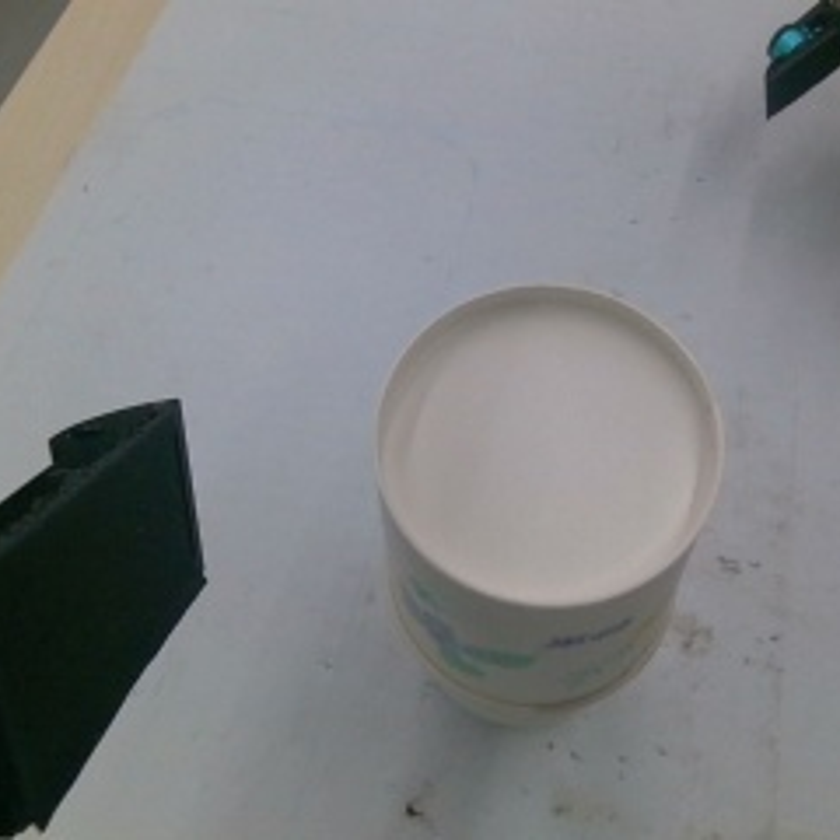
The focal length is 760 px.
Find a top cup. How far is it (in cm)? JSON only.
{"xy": [547, 488], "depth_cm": 11.4}
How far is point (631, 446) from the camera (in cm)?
11.9
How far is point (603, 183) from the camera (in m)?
0.371
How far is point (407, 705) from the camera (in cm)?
27.3
